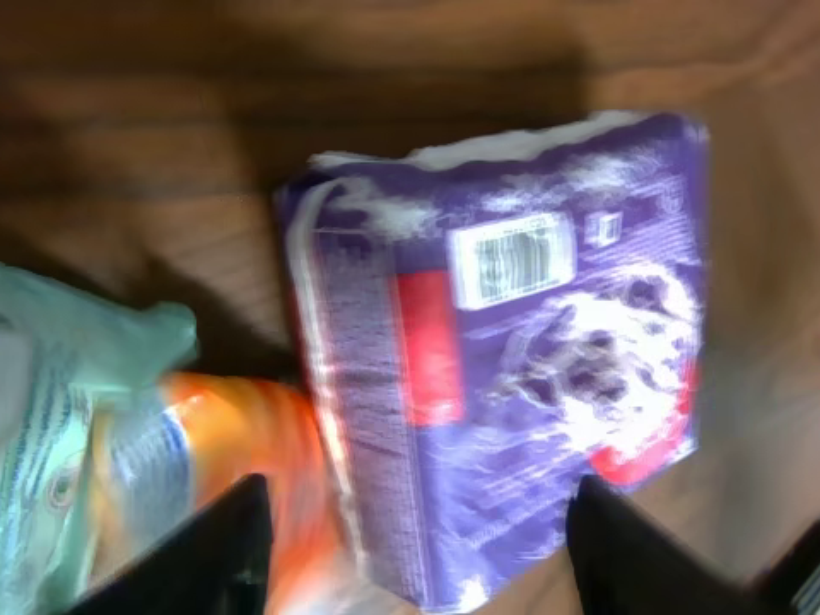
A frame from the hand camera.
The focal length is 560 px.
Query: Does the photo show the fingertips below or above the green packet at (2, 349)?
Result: In the photo, the fingertips are below the green packet at (2, 349).
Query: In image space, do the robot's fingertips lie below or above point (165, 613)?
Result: In the picture, the robot's fingertips are above point (165, 613).
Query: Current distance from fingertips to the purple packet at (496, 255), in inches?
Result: Around 2.3 inches to the purple packet at (496, 255).
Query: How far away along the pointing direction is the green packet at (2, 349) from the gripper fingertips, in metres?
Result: Approx. 0.016 metres.
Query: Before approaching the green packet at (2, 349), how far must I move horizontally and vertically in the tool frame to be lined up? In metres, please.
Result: Move the gripper 0.075 metres to the left and 0.021 metres up.
